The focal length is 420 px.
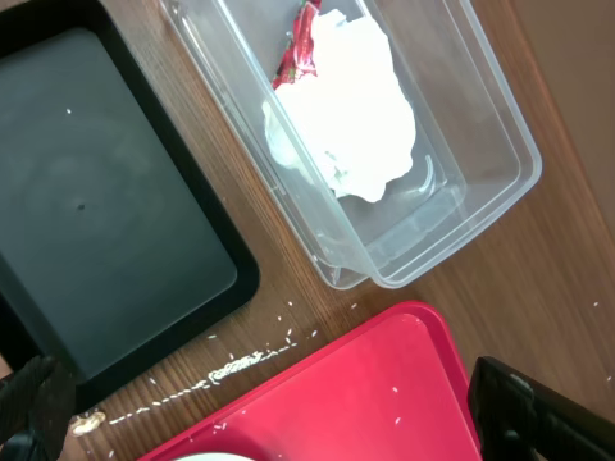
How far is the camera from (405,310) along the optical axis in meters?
0.425

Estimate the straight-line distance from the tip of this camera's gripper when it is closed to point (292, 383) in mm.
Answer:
307

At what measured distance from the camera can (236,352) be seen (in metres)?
0.365

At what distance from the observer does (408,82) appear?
0.426 m

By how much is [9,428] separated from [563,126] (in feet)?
1.952

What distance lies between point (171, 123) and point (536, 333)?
1.505 feet

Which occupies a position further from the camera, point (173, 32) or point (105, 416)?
point (173, 32)

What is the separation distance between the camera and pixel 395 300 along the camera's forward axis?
0.427m

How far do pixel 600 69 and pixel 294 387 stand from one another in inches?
20.77

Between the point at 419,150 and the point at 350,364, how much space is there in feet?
0.735

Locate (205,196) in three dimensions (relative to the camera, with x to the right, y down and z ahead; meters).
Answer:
(-0.088, -0.029, 0.351)

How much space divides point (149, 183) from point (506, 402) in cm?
31.4

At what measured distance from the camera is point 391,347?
0.422 m

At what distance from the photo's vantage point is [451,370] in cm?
44.3

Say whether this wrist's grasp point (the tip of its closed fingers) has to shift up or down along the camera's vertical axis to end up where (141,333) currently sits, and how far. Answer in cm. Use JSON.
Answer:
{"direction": "down", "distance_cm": 5.2}

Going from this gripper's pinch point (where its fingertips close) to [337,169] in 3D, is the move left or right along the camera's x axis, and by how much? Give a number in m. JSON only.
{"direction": "right", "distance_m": 0.036}

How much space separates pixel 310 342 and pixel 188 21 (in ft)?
1.003

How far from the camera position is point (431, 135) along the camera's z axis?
437 millimetres

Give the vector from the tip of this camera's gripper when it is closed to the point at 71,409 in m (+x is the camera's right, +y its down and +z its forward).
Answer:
(-0.046, 0.008, -0.003)

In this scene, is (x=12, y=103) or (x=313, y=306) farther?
(x=313, y=306)

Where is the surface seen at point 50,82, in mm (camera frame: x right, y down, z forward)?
(-203, -117, 309)

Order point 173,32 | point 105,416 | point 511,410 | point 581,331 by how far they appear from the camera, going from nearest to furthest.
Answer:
point 511,410 < point 105,416 < point 173,32 < point 581,331

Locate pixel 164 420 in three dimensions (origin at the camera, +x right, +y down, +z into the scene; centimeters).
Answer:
(-12.1, 16.1, 34.1)

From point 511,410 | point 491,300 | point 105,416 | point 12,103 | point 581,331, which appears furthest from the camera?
point 581,331

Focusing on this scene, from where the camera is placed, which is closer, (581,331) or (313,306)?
(313,306)

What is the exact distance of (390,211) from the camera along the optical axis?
1.382 feet

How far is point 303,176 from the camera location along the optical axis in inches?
13.82
